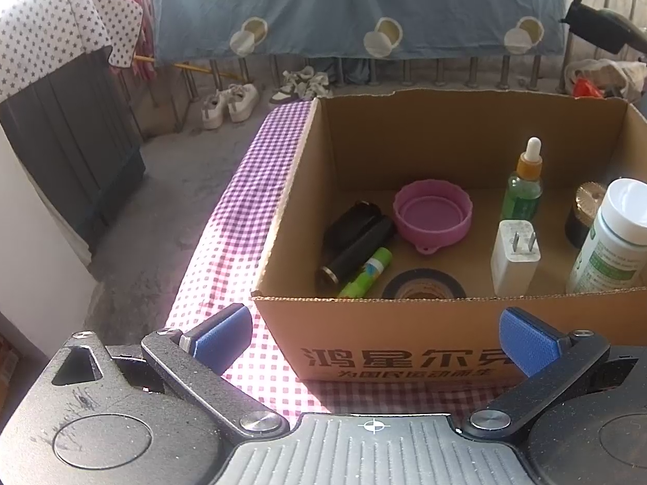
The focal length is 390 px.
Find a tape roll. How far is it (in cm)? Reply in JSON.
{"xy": [424, 286], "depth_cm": 28.1}
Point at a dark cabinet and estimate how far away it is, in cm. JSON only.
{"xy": [69, 151], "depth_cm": 79.5}
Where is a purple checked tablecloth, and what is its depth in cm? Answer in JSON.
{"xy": [230, 239], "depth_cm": 34.8}
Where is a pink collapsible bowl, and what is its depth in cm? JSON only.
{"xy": [433, 215], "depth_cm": 33.7}
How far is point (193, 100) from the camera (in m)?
1.568
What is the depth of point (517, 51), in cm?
139.2
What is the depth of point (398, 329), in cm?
18.6
